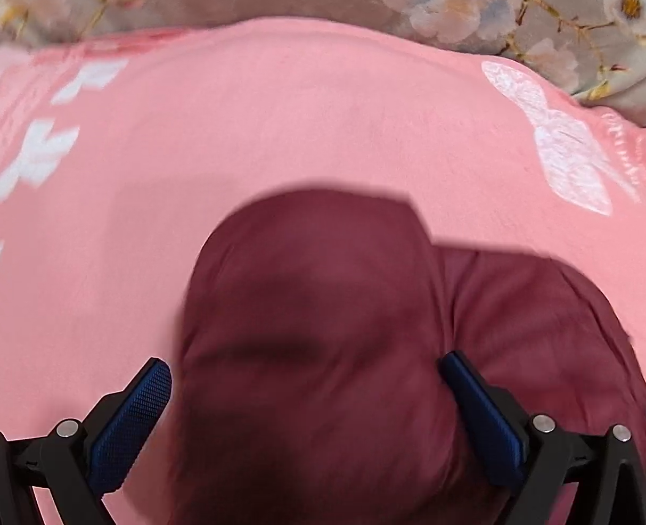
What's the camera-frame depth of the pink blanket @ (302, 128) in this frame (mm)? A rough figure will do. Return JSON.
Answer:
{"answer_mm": 258}
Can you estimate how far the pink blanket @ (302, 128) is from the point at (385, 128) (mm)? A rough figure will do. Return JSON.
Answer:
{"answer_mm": 72}
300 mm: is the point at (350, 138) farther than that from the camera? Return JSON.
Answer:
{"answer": false}
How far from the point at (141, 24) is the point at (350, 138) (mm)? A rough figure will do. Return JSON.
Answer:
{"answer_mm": 369}
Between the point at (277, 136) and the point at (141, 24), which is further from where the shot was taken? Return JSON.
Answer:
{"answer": "point at (141, 24)"}
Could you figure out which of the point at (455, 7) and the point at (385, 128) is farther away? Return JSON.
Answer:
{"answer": "point at (455, 7)"}
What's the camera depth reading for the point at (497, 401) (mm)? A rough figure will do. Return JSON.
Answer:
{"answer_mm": 81}
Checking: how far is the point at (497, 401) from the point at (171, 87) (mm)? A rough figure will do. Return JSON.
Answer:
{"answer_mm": 366}
